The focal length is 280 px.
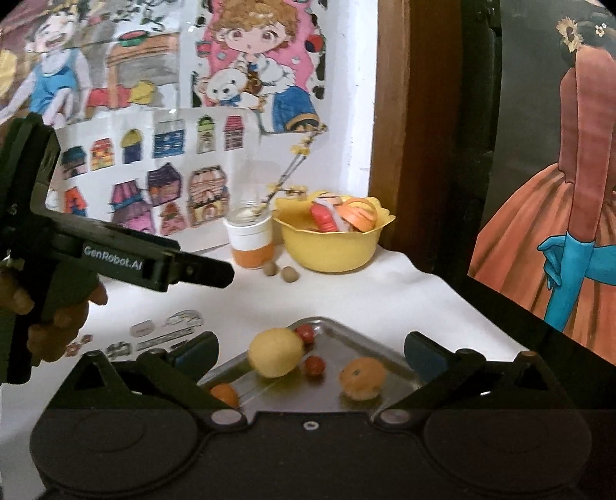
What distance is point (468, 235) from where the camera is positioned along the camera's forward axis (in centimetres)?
64.5

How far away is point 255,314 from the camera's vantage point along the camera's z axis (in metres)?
0.412

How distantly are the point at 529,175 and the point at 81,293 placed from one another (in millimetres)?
724

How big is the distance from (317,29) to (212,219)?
0.428 m

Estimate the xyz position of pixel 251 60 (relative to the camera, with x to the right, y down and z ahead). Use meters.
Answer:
(-0.103, -0.354, 0.399)

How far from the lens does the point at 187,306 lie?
418 mm

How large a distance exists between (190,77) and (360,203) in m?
0.376

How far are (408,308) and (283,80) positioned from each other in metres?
0.453

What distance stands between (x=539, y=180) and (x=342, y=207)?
43.8 cm

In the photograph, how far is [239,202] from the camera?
510 mm

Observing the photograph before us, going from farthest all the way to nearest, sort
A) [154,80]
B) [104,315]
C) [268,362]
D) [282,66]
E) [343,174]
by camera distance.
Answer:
[343,174], [282,66], [104,315], [154,80], [268,362]

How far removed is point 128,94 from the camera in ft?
1.035

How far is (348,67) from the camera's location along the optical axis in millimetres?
497

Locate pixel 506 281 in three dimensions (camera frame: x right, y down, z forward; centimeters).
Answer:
(47.7, 4.0, 58.4)

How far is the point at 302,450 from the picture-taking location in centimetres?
4.6

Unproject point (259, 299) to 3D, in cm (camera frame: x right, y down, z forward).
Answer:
(-8.0, 5.4, 44.4)

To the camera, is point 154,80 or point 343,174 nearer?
point 154,80

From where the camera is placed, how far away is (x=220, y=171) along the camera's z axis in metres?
0.466

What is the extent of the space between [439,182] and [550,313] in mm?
415

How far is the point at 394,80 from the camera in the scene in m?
0.441

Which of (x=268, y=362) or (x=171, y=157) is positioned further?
(x=171, y=157)

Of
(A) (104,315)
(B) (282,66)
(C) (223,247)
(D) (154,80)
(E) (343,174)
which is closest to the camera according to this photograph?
(D) (154,80)

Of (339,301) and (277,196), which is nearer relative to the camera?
(339,301)
